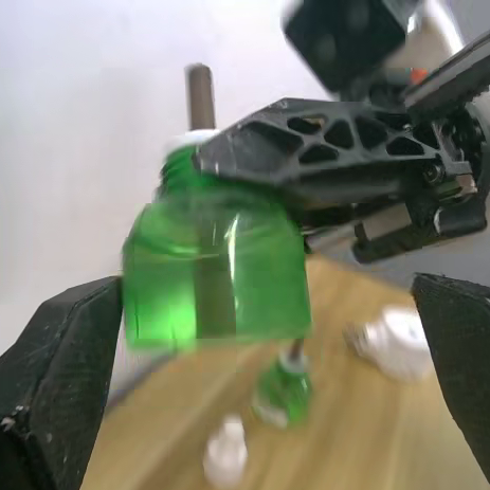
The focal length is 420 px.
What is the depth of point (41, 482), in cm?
6.1
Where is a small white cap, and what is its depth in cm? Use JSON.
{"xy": [225, 459], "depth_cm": 25.8}
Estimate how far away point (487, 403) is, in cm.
7.3
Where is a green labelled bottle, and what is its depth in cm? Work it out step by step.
Pixel: (216, 275)
Endpoints: (123, 253), (300, 236)
Size in pixels = √((300 - 123)² + (253 - 236)²) = 178 px
Physical size ≈ 4.1 cm
Distance = focal length × physical size / size in pixels = 420 × 4.1 / 178 = 9.7 cm
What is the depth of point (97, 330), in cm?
8.0
